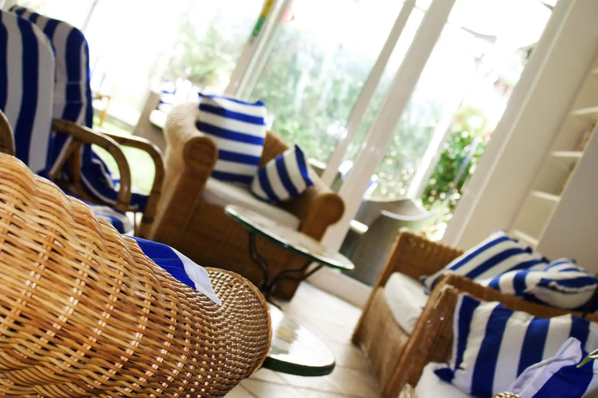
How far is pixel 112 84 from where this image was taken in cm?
573

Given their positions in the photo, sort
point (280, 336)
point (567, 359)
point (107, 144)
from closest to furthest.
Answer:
point (567, 359), point (280, 336), point (107, 144)

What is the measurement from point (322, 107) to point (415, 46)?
794mm

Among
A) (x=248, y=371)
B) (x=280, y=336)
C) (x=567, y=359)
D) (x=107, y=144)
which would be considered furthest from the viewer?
(x=107, y=144)

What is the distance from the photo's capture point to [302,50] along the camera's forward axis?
4.97 m

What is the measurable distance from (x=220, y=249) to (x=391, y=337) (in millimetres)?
1183

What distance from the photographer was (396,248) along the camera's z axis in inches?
138

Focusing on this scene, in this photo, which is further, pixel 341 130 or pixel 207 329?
pixel 341 130

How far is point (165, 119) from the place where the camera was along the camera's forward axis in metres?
4.10

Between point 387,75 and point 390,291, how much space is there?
2073mm

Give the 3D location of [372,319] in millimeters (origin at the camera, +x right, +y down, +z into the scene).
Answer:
(372, 615, 3416)

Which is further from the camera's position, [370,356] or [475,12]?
[475,12]

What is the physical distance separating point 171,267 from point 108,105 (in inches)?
213

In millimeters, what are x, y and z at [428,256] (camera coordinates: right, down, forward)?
(686, 307, 3554)

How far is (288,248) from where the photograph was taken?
273 centimetres

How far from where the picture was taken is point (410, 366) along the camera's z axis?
232cm

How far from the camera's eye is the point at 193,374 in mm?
858

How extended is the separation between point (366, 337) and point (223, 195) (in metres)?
1.07

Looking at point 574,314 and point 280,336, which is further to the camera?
point 574,314

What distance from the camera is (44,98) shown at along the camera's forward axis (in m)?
2.25

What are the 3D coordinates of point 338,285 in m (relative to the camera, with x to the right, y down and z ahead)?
(0.28, 0.62, 4.83)

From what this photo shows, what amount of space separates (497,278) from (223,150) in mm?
1828

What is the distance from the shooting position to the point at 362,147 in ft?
15.8
